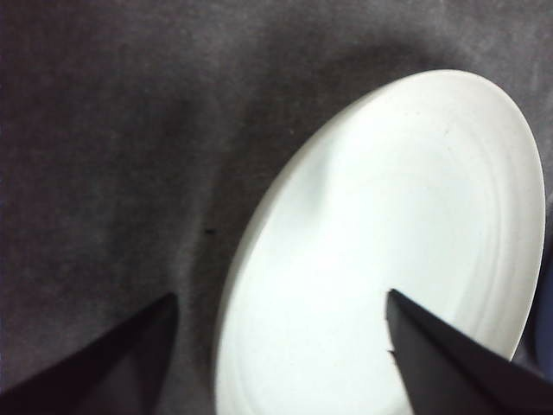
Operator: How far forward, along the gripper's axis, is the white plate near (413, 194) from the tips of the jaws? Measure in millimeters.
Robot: About 71 mm.
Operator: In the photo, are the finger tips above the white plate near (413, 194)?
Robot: No.
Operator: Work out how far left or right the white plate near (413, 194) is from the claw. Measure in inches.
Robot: About 2.4 in right, I think.
